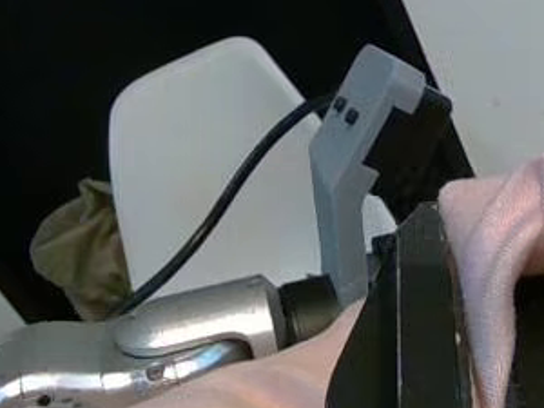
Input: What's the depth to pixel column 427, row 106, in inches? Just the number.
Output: 9.0
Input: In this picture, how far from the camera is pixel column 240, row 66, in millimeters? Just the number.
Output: 994
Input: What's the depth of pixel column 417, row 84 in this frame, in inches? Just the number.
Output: 8.9
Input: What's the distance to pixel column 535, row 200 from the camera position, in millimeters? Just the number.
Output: 73
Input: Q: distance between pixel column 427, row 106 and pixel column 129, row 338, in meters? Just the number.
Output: 0.139
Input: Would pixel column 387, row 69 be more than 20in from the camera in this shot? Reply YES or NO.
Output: NO
